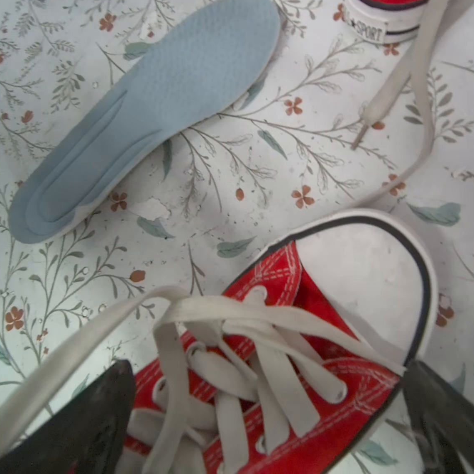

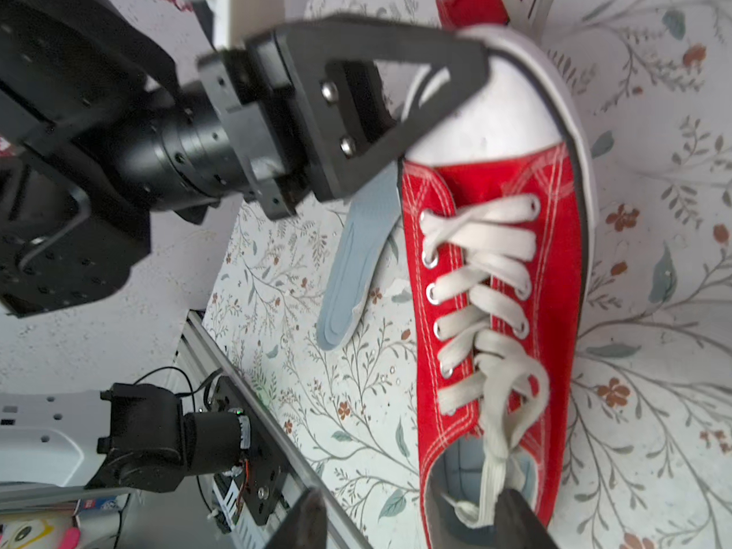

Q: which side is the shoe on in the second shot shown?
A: Right.
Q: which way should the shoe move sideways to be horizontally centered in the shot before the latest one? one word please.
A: Left.
